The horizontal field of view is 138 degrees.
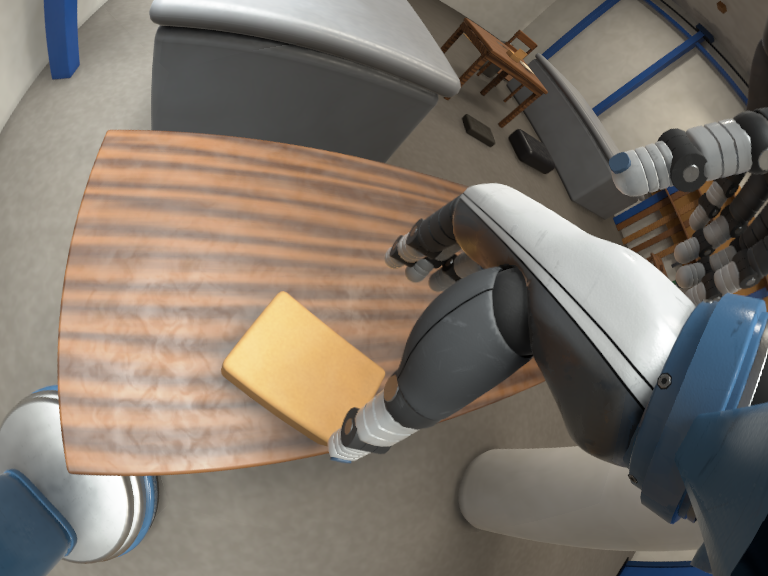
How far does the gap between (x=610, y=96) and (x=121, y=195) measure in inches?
311.00

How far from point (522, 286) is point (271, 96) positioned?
133.5 centimetres

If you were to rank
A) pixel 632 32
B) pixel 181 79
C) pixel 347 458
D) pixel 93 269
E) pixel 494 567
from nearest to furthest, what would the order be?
pixel 347 458
pixel 93 269
pixel 181 79
pixel 494 567
pixel 632 32

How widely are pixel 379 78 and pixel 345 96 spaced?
161 mm

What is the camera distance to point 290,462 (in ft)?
3.551

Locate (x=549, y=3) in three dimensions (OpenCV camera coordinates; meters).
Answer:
(4.729, -8.129, 5.599)

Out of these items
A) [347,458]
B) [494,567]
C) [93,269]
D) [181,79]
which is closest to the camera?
[347,458]

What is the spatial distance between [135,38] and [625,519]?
12.175ft

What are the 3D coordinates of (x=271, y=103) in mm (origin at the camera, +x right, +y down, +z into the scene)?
(-462, -758, 1101)

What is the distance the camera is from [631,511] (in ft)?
2.133

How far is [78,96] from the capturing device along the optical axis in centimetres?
97.5

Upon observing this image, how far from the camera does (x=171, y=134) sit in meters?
0.501

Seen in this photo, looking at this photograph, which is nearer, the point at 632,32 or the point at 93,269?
the point at 93,269

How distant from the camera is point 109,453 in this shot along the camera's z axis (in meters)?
0.289

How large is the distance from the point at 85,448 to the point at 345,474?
1.089 metres

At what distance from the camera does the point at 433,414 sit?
0.124 m

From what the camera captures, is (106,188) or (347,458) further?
(106,188)

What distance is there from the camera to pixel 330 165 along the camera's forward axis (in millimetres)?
686

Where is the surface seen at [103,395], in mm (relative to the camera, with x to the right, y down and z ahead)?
(-406, 156, 315)

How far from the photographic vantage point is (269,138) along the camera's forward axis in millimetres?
1288

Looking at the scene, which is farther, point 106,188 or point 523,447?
point 523,447

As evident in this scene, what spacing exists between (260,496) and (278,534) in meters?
0.181

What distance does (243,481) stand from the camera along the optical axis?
96.1cm
